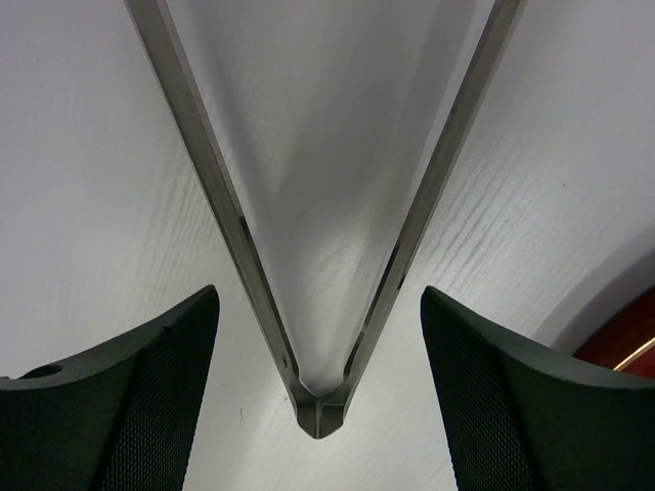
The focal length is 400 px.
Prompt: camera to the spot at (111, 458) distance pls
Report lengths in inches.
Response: Roughly 2.9 in.

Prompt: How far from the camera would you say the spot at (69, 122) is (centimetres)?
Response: About 14.8 cm from the camera.

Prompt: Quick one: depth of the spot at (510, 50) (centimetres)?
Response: It's about 12.8 cm away.

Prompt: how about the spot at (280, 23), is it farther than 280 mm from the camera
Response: No

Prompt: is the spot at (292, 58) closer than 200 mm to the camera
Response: Yes

